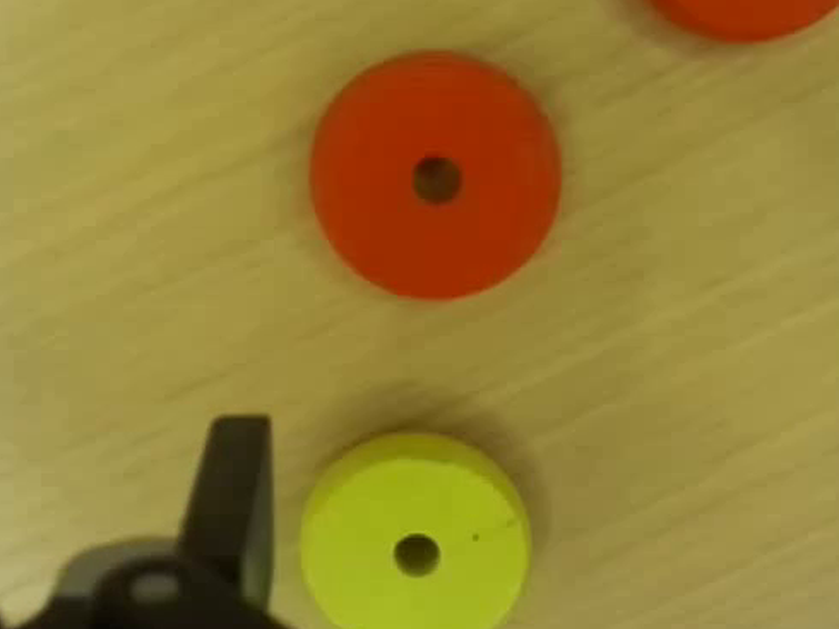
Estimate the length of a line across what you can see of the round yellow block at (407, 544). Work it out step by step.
Actual size ≈ 3.6 cm
Opposite edges: (298, 544), (531, 544)
Size in the image = 531 - 298 = 233 px
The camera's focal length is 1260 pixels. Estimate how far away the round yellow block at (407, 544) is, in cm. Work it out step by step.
Depth = focal length × actual size / size in the image = 1260 × 3.6 / 233 = 19.5 cm
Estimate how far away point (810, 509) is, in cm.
20.8
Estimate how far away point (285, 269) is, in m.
0.196
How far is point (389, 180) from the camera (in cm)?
18.1
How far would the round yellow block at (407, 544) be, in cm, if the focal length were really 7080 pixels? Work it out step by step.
Depth = focal length × actual size / size in the image = 7080 × 3.6 / 233 = 109.4 cm
